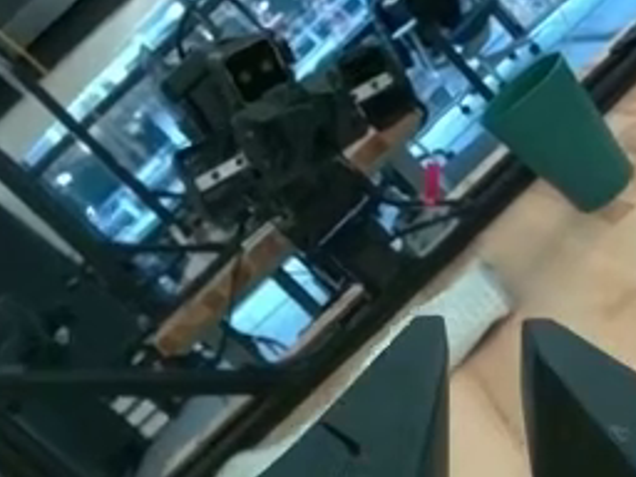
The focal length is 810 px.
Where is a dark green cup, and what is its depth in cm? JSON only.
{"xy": [542, 118], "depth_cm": 59.8}
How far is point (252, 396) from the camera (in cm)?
78.1
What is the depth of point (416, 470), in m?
0.065
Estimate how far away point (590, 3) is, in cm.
446.4
